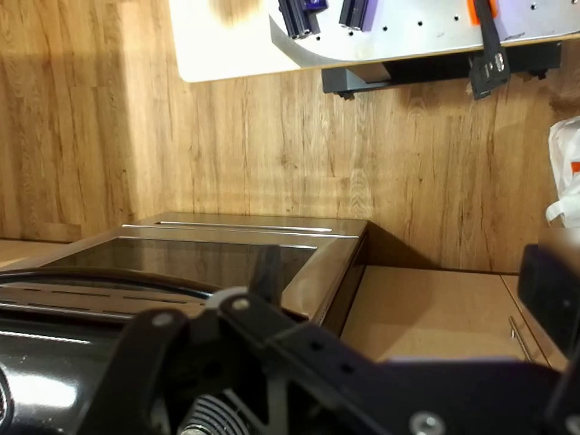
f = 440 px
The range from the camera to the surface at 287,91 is 1.5 m.
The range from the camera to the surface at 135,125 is 1.7 m.
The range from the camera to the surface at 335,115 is 1.4 m.
